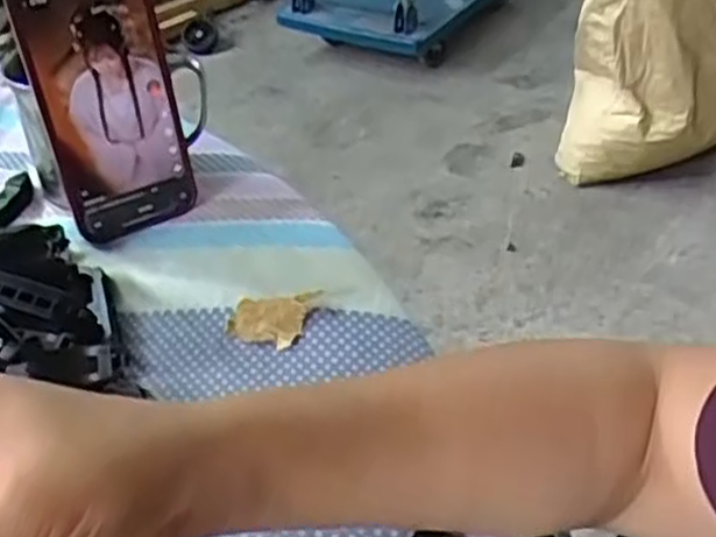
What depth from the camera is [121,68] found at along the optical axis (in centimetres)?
48.7

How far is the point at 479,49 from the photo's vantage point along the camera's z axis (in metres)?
2.532

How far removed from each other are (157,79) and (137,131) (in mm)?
33

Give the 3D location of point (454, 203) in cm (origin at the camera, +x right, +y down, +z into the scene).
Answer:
(21.5, -14.6, 192.8)

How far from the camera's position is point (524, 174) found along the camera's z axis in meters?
1.990

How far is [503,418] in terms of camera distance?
319 mm

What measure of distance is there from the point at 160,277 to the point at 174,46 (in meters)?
2.505

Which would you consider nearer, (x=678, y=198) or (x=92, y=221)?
(x=92, y=221)

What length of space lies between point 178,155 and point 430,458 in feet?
0.960

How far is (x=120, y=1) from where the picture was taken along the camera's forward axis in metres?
0.474

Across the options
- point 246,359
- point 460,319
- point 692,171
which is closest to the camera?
point 246,359

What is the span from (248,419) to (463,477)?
8.5 centimetres

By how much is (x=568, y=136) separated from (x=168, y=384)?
1700mm

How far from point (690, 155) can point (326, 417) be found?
77.71 inches

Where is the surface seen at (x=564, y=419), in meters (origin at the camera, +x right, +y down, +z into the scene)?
(0.076, 0.056, 0.326)

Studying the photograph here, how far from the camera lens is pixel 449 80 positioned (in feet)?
7.947

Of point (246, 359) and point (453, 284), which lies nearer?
point (246, 359)

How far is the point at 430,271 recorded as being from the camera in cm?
176.6

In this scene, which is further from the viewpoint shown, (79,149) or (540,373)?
(79,149)

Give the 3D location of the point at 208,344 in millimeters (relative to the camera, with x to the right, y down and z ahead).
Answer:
(-77, 39, 442)

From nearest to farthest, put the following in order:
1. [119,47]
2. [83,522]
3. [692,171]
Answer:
[83,522], [119,47], [692,171]

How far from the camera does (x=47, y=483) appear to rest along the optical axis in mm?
226

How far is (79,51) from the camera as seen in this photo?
1.550 ft
